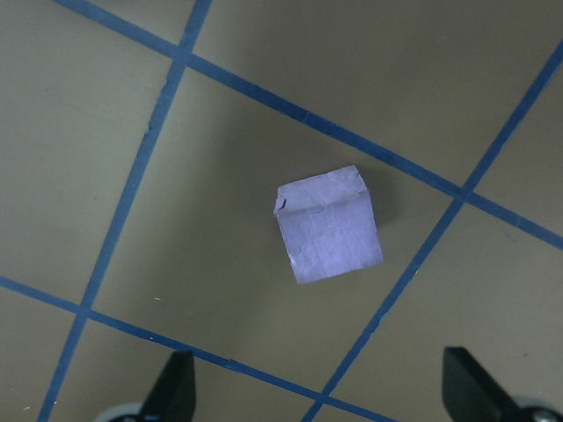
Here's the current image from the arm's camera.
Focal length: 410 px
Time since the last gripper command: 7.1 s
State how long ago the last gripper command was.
7.1 seconds
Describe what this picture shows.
A pale purple block sits on a tan surface crossed by dark blue lines, with dark gripper tips at the bottom edge.
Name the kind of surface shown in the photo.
A tan surface with blue grid lines
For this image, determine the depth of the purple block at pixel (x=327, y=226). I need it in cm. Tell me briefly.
About 26.9 cm from the camera.
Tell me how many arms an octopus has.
An octopus has eight arms.
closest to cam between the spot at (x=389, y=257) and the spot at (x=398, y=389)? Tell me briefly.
The spot at (x=389, y=257), by the look of it.
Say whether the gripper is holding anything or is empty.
The gripper is open and empty.
